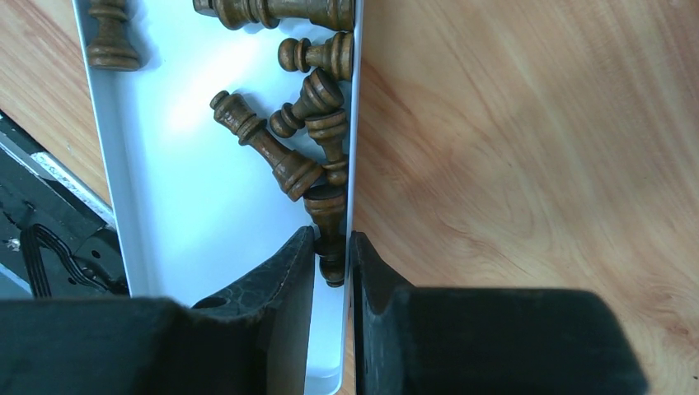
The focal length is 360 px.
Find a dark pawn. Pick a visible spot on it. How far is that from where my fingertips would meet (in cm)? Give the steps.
Where the fingertips would meet: pixel (331, 238), depth ≈ 14.9 cm
Dark pawn: pixel (321, 99), depth ≈ 11.6 cm
Ahead = object depth - fingertip depth = 11.6 - 14.9 = -3.3 cm
Right of the fingertips ≈ -0.2 cm
Down from the fingertips ≈ -5.0 cm
Distance = √(ahead² + right² + down²) = √((-3.3)² + (-0.2)² + (-5.0)²) = 6.0 cm
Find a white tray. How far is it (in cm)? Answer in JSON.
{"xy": [207, 216], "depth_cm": 16.0}
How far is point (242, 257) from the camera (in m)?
0.168
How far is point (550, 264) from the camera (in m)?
0.160
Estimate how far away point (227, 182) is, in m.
0.151
